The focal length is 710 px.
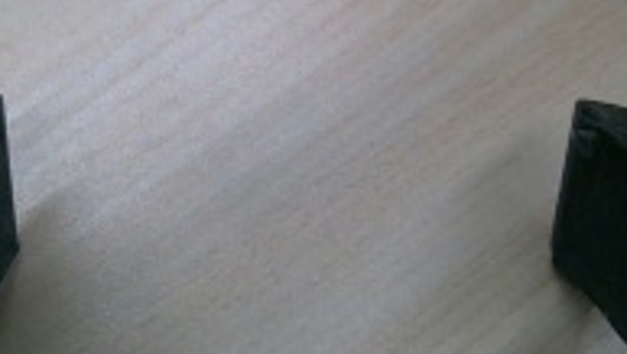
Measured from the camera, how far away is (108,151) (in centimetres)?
10.6

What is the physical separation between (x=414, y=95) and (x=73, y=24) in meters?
0.058

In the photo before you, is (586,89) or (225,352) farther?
(586,89)

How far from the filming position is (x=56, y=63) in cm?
11.1

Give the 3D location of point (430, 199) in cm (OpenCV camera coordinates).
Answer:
(1.7, 0.3, 10.9)

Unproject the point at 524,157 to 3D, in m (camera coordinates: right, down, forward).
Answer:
(0.032, -0.003, 0.113)

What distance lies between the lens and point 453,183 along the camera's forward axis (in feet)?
0.361

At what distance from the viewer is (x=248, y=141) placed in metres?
0.109

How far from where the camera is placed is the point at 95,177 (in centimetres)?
10.5

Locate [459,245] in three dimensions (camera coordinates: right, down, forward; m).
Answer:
(0.021, 0.010, 0.106)

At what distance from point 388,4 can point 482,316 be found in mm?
53

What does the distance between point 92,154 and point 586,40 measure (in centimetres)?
8.4

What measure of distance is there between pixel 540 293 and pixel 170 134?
5.8cm

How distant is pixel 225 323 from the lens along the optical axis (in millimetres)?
99

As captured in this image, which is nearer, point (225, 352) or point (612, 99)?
point (225, 352)

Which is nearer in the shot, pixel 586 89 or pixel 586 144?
pixel 586 144

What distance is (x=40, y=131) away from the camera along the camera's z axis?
107 millimetres

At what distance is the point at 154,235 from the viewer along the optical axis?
102mm

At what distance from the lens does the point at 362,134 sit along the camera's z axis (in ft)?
0.366

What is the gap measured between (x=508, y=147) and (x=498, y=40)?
2.0cm
